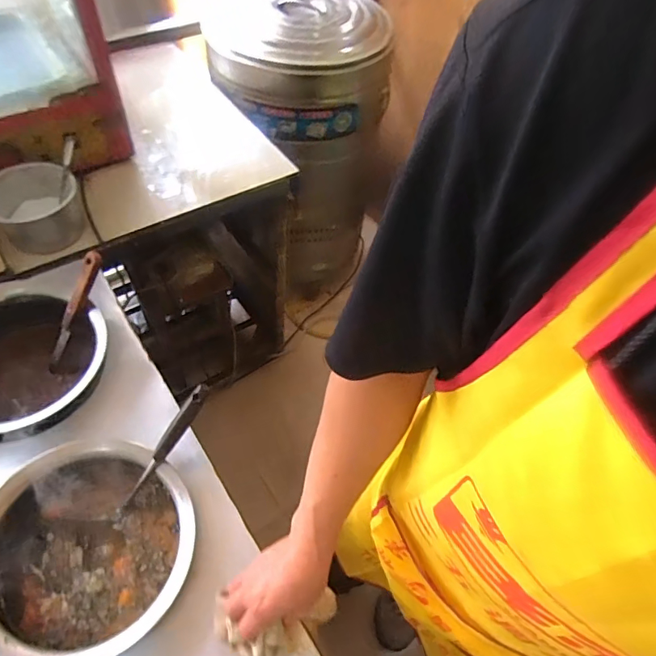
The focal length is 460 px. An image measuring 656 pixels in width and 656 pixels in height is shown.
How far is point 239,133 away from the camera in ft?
5.130

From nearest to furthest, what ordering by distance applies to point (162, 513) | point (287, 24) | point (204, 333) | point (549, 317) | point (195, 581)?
point (549, 317), point (195, 581), point (162, 513), point (287, 24), point (204, 333)

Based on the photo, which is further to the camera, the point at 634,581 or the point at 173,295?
the point at 173,295

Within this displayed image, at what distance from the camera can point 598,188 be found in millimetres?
182

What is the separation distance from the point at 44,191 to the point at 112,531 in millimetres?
644

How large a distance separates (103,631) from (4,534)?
17.8 centimetres

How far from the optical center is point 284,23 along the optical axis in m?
1.169

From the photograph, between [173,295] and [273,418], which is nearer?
[173,295]

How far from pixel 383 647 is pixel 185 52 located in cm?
165.0

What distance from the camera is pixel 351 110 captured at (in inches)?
47.67

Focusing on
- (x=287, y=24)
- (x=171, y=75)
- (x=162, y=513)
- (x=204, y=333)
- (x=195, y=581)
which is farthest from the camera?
(x=204, y=333)

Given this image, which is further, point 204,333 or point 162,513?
point 204,333

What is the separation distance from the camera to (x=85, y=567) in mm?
557

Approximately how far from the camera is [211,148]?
1.543 metres

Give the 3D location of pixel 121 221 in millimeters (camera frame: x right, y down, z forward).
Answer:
(-472, -239, 1062)

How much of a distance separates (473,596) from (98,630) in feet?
1.438

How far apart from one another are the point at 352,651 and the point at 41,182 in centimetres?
125.1

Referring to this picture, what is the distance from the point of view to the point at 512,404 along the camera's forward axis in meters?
0.265

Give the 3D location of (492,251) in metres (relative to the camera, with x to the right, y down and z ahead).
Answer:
(0.077, -0.035, 0.225)

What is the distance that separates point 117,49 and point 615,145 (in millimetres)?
1403

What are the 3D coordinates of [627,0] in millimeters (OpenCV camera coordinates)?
(95, -104, 163)

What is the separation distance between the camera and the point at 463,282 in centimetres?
25.1

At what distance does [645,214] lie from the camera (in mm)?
180
